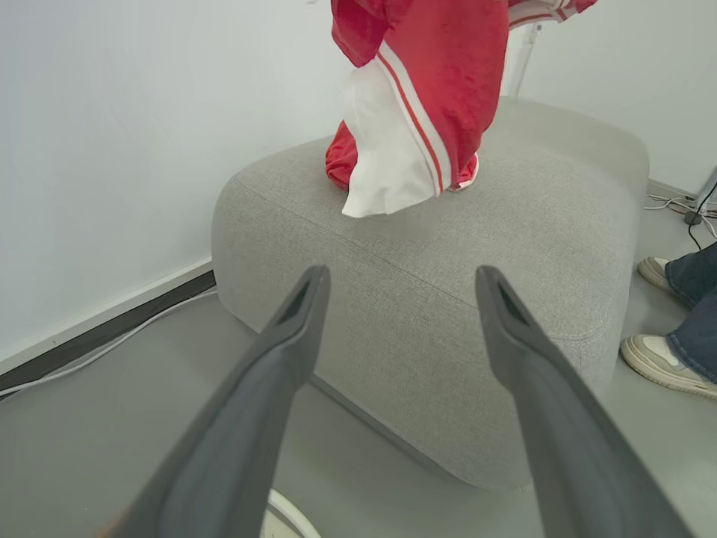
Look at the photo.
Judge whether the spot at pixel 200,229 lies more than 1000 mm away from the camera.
no
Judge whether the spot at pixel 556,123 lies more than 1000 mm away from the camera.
no
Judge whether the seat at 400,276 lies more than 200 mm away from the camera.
yes
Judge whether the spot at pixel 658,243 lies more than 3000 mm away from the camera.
no
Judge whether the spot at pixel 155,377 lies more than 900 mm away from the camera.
no
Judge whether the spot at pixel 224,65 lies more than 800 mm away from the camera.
no
